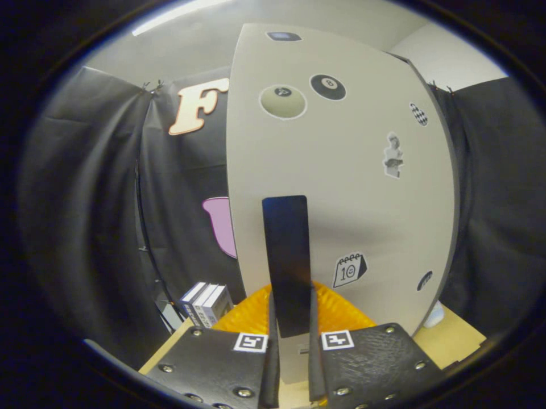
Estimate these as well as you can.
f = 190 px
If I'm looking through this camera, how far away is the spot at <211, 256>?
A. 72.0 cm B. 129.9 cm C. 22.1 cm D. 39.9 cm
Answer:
A.
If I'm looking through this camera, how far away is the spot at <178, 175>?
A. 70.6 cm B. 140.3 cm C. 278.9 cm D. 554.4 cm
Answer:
A.
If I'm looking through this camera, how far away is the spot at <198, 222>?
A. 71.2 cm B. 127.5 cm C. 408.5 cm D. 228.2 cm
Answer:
A.
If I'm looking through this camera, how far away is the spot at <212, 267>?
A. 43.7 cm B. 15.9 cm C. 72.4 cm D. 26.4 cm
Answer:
C.
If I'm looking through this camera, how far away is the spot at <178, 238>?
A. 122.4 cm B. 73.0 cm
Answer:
B.
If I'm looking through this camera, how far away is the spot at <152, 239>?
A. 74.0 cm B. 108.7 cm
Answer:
A.
